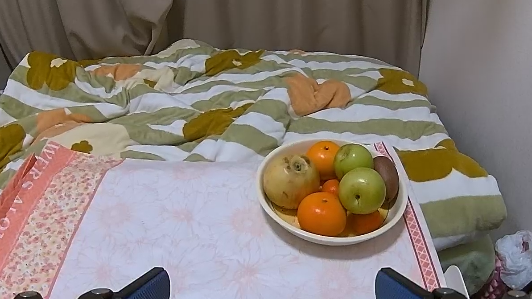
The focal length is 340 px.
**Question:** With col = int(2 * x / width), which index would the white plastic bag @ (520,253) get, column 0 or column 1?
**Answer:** column 1

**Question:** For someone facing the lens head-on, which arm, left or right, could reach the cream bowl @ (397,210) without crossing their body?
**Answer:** left

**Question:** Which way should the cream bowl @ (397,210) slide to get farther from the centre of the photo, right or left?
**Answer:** right

